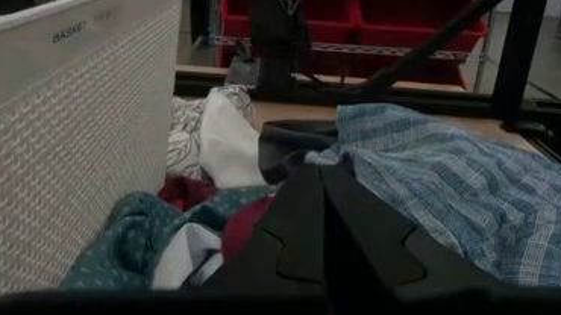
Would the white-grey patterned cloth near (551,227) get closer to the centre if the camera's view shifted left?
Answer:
No.
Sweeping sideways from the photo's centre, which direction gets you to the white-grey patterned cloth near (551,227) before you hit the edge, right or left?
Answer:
Right.
